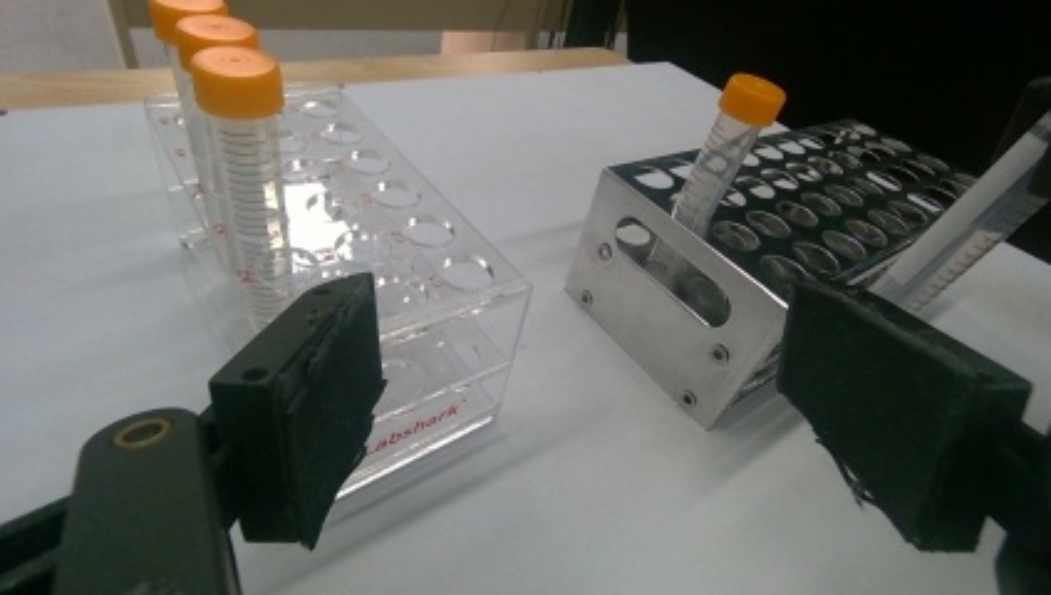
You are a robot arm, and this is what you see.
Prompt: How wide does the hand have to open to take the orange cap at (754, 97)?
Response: 2.1 centimeters

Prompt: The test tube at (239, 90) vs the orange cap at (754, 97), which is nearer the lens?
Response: the test tube

